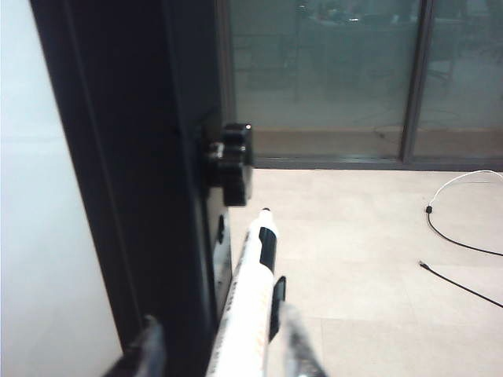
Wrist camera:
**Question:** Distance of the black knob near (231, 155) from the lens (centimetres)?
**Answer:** 9.6 centimetres

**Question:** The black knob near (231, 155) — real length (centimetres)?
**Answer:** 2.3 centimetres

